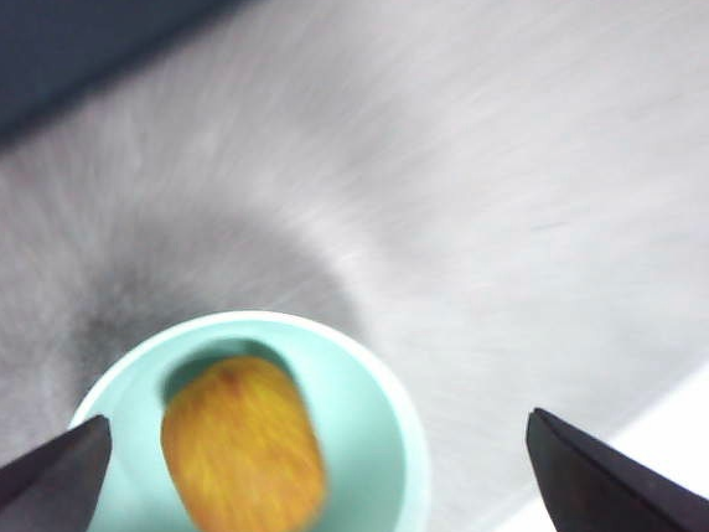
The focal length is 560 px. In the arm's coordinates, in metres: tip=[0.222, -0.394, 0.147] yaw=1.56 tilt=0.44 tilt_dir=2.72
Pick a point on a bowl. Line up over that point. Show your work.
Bowl: pixel (405, 428)
Spot straight below the gripper: (279, 379)
Gap right in the image ≈ 0.046 m
Gap up in the image ≈ -0.019 m
Image right, in the arm's axes = (cos(yaw), sin(yaw)) = (cos(1.56), sin(1.56)) = (0.011, 1.000)
Image up, in the arm's axes = (-sin(yaw), cos(yaw)) = (-1.000, 0.011)
Move = gap right × image right + gap up × image up = 0.046 × (0.011, 1.000) + (-0.019) × (-1.000, 0.011) = (0.020, 0.046) m
New position = tip + move = (0.222, -0.394) + (0.020, 0.046) = (0.242, -0.348) m
Distance to move = √(0.020² + 0.046²) = 0.050 m
Lined up before the move (within 0.02 m)? 0.050 ≥ 0.02, so no
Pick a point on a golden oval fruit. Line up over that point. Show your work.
Golden oval fruit: pixel (244, 454)
Spot straight below the gripper: (279, 379)
Gap right in the image ≈ -0.015 m
Gap up in the image ≈ -0.026 m
Image right, in the arm's axes = (cos(yaw), sin(yaw)) = (cos(1.56), sin(1.56)) = (0.011, 1.000)
Image up, in the arm's axes = (-sin(yaw), cos(yaw)) = (-1.000, 0.011)
Move = gap right × image right + gap up × image up = -0.015 × (0.011, 1.000) + (-0.026) × (-1.000, 0.011) = (0.026, -0.015) m
New position = tip + move = (0.222, -0.394) + (0.026, -0.015) = (0.248, -0.409) m
Distance to move = √(0.026² + (-0.015)²) = 0.030 m
Lined up before the move (within 0.02 m)? 0.030 ≥ 0.02, so no
